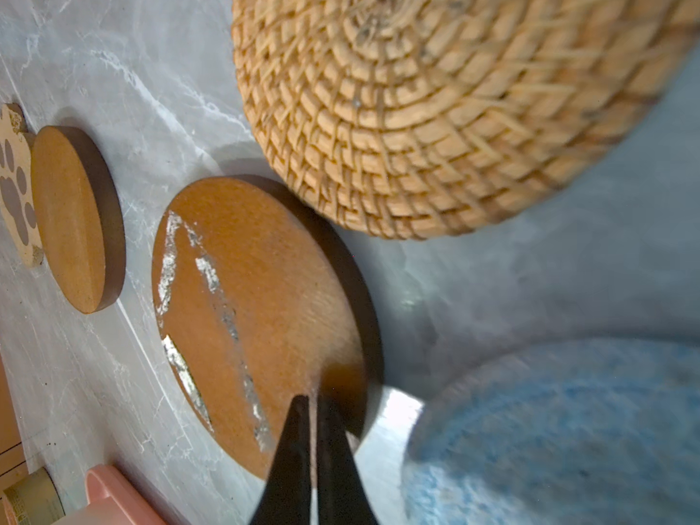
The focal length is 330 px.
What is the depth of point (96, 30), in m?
0.16
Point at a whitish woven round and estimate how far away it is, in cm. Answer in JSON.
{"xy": [443, 74], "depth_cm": 7.1}
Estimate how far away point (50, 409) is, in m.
0.36
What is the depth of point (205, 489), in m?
0.18
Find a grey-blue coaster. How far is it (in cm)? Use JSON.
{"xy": [588, 431], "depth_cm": 6.6}
